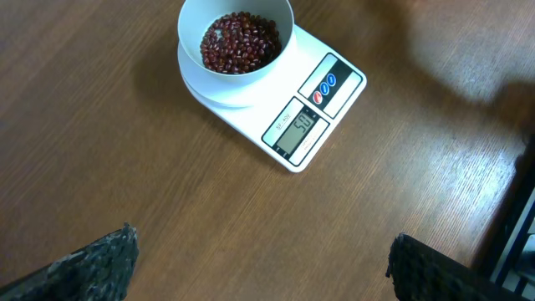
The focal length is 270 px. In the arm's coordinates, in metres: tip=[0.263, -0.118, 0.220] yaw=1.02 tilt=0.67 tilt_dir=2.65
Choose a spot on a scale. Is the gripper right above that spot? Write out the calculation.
Scale: at (285, 109)
Going straight down, the gripper lands at: (276, 221)
Offset right in the picture ≈ 0.010 m
Offset up in the picture ≈ 0.131 m
Picture right, in the arm's axes = (cos(yaw), sin(yaw)) = (cos(1.02), sin(1.02)) = (0.523, 0.852)
Picture up, in the arm's axes = (-sin(yaw), cos(yaw)) = (-0.852, 0.523)
Move = offset right × picture right + offset up × picture up = 0.010 × (0.523, 0.852) + 0.131 × (-0.852, 0.523) = (-0.106, 0.077) m
Target = tip + move = (0.263, -0.118) + (-0.106, 0.077) = (0.157, -0.041) m
Distance to move = √((-0.106)² + 0.077²) = 0.131 m
Lined up (within 0.02 m)? 0.131 ≥ 0.02, so no
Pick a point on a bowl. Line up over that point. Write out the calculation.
Bowl: at (201, 12)
Going straight down, the gripper lands at: (276, 221)
Offset right in the picture ≈ -0.084 m
Offset up in the picture ≈ 0.232 m
Picture right, in the arm's axes = (cos(yaw), sin(yaw)) = (cos(1.02), sin(1.02)) = (0.523, 0.852)
Picture up, in the arm's axes = (-sin(yaw), cos(yaw)) = (-0.852, 0.523)
Move = offset right × picture right + offset up × picture up = -0.084 × (0.523, 0.852) + 0.232 × (-0.852, 0.523) = (-0.242, 0.050) m
Target = tip + move = (0.263, -0.118) + (-0.242, 0.050) = (0.021, -0.068) m
Distance to move = √((-0.242)² + 0.050²) = 0.247 m
Lined up to begin with (within 0.02 m)? 0.247 ≥ 0.02, so no
